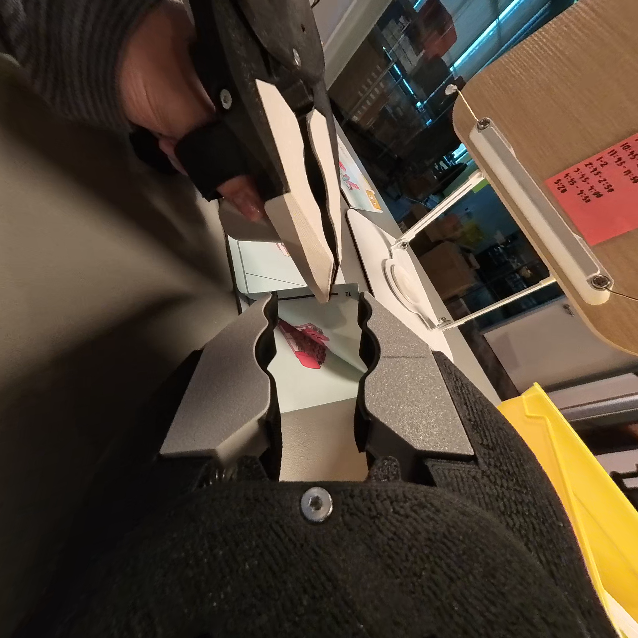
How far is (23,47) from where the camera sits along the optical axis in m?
0.109

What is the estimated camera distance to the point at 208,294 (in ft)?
0.519

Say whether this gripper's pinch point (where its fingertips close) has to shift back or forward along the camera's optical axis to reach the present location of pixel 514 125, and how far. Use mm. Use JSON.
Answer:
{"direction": "forward", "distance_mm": 126}

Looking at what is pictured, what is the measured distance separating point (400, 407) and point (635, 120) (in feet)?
1.200

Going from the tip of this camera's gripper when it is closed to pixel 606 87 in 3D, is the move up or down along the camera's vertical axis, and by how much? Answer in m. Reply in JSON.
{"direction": "up", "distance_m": 0.202}

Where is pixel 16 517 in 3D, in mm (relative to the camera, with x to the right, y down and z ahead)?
(-89, 59, 79)

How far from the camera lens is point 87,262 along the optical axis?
12.2 cm

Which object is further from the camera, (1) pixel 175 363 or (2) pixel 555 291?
(2) pixel 555 291

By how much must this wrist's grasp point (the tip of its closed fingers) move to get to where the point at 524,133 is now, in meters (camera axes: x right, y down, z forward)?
(0.211, -0.176, 0.121)

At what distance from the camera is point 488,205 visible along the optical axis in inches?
158.42

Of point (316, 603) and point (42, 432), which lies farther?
point (42, 432)

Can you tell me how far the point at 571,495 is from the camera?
11.6cm

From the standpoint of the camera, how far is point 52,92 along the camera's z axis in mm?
120

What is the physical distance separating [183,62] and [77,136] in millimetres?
80

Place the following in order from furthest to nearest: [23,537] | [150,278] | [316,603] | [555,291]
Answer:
[555,291] > [150,278] > [23,537] > [316,603]

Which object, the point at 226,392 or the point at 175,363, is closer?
the point at 226,392

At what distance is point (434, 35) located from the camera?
2982 mm

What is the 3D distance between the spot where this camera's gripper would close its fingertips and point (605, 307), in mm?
259

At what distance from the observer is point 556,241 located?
0.237 metres

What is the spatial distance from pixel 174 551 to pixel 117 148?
20.6 cm

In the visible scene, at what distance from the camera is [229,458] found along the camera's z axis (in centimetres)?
6.4

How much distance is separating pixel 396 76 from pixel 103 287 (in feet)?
14.193

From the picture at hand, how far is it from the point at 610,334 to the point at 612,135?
18.2 cm

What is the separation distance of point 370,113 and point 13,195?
431.2 centimetres

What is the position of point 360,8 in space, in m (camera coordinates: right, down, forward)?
(0.396, -2.994, 2.580)

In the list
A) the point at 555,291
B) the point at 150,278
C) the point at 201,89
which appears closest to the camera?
the point at 201,89

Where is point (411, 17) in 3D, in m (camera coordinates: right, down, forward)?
(0.962, -3.139, 2.783)
